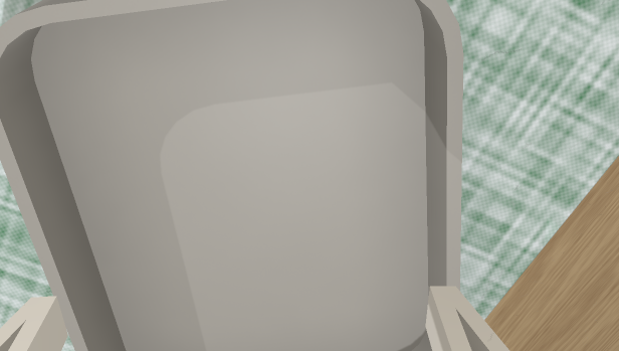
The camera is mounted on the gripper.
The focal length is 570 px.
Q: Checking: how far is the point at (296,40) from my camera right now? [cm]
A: Approx. 23 cm.
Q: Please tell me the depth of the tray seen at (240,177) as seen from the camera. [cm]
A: Approx. 26 cm.
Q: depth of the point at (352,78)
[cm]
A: Approx. 24 cm.
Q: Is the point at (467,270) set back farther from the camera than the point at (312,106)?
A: Yes.
